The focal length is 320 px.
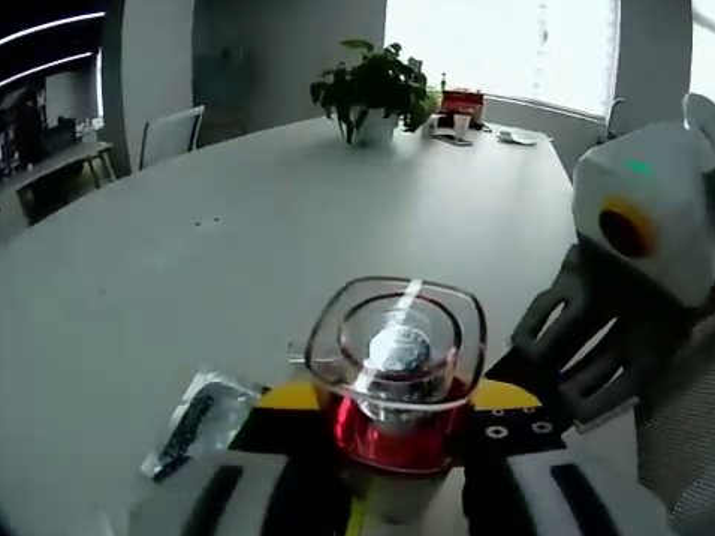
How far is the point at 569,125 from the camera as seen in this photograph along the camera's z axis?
165.9 centimetres

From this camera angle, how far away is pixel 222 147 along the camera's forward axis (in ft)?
3.18

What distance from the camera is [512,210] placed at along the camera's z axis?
526 millimetres

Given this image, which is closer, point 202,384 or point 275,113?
point 202,384

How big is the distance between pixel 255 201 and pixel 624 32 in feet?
8.15

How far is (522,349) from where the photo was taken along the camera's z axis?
13.5 centimetres

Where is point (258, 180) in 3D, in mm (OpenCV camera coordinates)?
(-225, -188, 661)

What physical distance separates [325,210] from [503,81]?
2.06 m

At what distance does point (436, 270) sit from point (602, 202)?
11.53 inches

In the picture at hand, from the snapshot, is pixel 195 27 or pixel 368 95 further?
pixel 195 27

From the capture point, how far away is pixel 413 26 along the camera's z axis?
1.84 meters

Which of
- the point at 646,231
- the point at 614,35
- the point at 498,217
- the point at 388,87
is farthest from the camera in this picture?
the point at 614,35

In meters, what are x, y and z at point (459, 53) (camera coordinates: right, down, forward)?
(0.704, -1.552, 1.815)

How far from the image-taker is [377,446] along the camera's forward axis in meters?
0.08

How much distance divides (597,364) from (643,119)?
7.983ft

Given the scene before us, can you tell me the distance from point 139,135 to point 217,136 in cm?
113.9

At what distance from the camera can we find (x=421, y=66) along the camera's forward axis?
854 millimetres

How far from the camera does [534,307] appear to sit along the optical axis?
0.14 meters

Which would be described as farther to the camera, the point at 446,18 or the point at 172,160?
the point at 446,18

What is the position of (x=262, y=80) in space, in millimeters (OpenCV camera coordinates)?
(-958, -1725, 2511)

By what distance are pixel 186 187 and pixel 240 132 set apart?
8.844ft

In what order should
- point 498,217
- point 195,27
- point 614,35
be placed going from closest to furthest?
1. point 498,217
2. point 614,35
3. point 195,27

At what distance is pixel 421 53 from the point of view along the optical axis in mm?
1936
